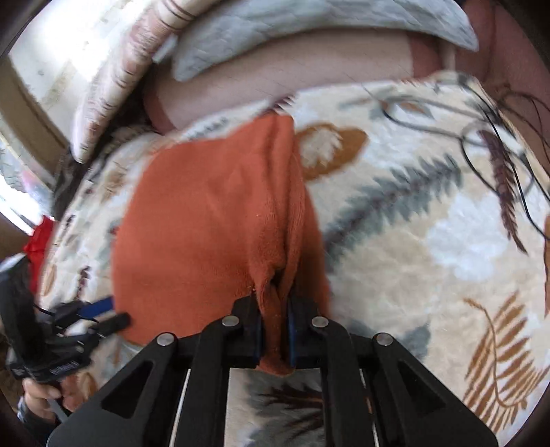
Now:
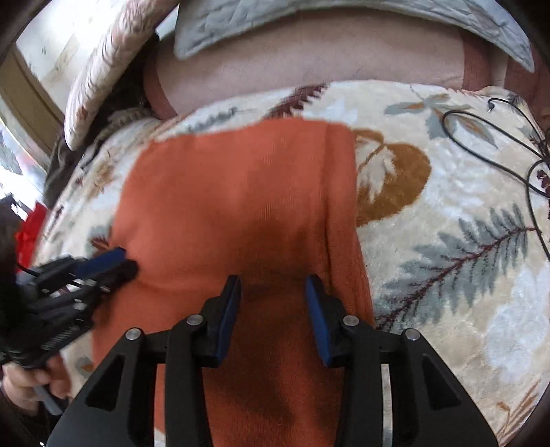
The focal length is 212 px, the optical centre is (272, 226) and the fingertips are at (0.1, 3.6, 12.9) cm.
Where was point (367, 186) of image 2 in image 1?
[321, 158]
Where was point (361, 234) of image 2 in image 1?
[317, 187]
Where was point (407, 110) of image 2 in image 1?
[356, 104]
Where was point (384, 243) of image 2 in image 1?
[333, 189]
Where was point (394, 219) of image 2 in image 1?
[340, 175]
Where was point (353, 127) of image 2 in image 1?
[312, 122]
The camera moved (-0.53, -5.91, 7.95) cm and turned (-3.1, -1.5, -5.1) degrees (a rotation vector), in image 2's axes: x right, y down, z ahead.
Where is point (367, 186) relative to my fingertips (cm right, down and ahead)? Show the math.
Same point in image 1: (321, 158)
Lens distortion: too large to triangulate
Estimated depth ≈ 16.4 cm
Right of the camera ≈ 8.0 cm
Down from the camera ≈ -3.4 cm
Offset = (right, down, depth) − fingertips = (8.0, -3.4, 16.4) − (0.1, 3.6, 12.9) = (7.9, -7.0, 3.5) cm
Would closing now pinch that exact spot? no
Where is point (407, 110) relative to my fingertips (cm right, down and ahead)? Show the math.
Same point in image 1: (356, 104)
Lens distortion: too large to triangulate
Estimated depth ≈ 19.9 cm
Right of the camera ≈ 17.3 cm
Down from the camera ≈ -14.8 cm
Offset = (right, down, depth) − fingertips = (17.3, -14.8, 19.9) − (0.1, 3.6, 12.9) = (17.2, -18.4, 7.0) cm
Would closing now pinch that exact spot? no
